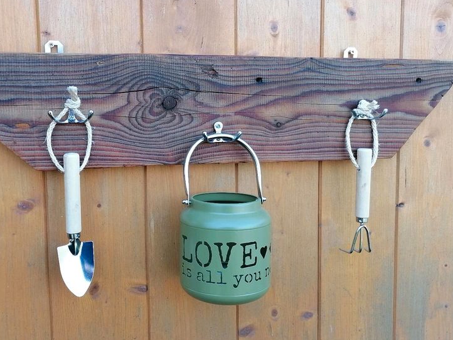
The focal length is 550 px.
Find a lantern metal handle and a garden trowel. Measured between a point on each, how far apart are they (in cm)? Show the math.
Lantern metal handle: at (223, 139), depth: about 75.6 cm
Garden trowel: at (75, 248), depth: about 70.8 cm
Offset across the image: about 23.8 cm
Depth offset = 75.6 - 70.8 = 4.8 cm
Straight-line distance = sqrt(offset across the image^2 + depth offset^2) = sqrt(23.8^2 + 4.8^2) = 24.3 cm
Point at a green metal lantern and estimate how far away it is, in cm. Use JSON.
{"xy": [225, 237], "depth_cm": 67.6}
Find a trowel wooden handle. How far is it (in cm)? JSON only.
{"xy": [72, 192], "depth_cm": 69.2}
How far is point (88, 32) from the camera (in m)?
0.737
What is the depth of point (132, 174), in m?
0.768
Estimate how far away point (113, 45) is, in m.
0.745
